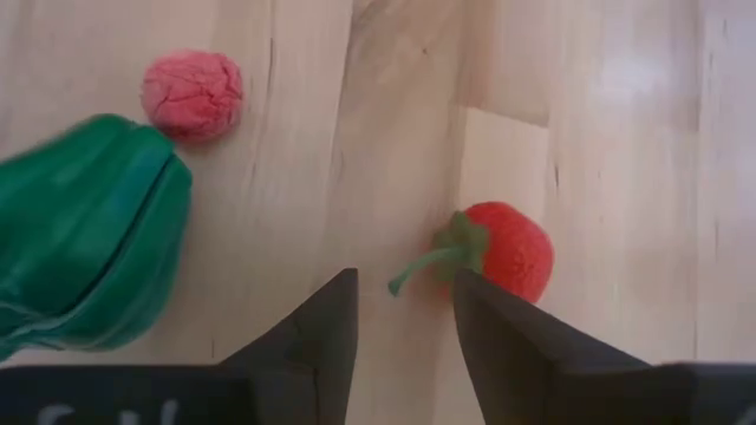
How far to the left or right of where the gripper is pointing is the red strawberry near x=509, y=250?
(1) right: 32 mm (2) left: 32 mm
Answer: (1)
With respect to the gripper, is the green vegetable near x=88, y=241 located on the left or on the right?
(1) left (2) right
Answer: (1)
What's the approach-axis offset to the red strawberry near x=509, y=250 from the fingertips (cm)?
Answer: 1.5 cm
